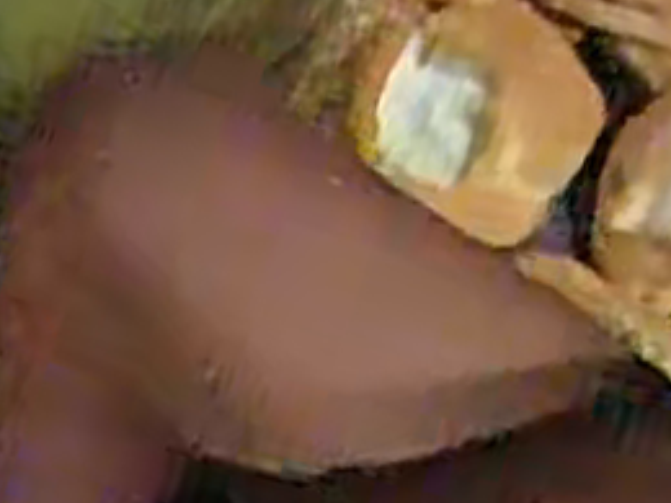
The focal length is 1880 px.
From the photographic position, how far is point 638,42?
3.878 feet

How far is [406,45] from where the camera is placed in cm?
112.5

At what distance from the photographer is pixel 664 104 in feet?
3.84

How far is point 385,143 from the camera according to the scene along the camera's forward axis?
3.581 ft

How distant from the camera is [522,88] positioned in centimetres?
114.5
